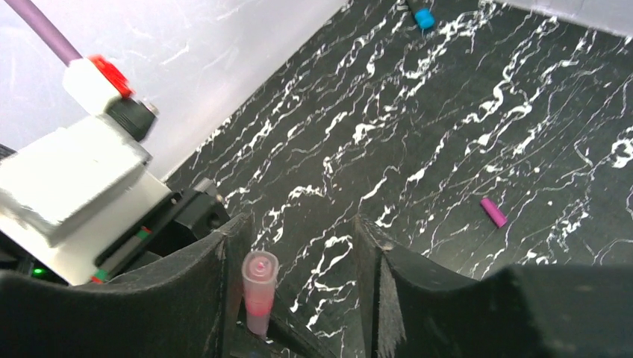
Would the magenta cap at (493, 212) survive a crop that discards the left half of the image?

Yes

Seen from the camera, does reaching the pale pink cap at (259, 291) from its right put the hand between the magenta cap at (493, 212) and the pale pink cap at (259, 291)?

Yes

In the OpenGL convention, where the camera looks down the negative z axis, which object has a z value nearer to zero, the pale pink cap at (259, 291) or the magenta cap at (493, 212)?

The pale pink cap

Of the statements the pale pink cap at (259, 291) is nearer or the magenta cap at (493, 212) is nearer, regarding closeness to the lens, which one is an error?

The magenta cap is nearer

